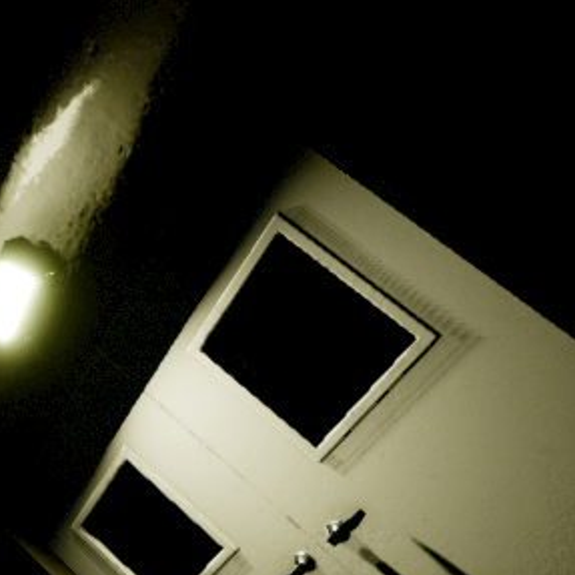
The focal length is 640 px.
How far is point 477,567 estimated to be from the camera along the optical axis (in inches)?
109

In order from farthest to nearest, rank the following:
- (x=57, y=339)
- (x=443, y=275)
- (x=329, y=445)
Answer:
(x=57, y=339) > (x=329, y=445) > (x=443, y=275)

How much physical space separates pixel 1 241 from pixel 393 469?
2.13 meters

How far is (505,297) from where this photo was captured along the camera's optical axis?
2408mm

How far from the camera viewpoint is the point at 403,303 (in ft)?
8.34

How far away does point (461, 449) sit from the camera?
8.64 feet

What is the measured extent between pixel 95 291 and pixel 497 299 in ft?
5.62

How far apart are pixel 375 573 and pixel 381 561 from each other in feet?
0.26

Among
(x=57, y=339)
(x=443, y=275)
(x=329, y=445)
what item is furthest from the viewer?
(x=57, y=339)

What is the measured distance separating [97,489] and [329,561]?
52.4 inches

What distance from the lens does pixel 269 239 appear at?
2639mm

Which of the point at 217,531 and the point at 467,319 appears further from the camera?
the point at 217,531

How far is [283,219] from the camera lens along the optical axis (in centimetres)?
259

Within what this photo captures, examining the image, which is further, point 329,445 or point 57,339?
point 57,339

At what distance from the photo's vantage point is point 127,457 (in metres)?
3.29

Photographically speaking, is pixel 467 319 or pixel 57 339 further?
pixel 57 339

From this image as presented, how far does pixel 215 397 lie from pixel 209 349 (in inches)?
9.3

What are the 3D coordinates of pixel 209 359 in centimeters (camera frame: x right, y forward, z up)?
(-37, 292, -33)

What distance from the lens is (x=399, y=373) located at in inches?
103

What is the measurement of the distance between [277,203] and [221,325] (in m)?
0.64

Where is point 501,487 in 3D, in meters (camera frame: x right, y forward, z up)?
(0.81, 2.62, -0.78)

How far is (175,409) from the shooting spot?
3.10 metres

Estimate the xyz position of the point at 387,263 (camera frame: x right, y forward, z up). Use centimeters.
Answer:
(36, 252, 9)
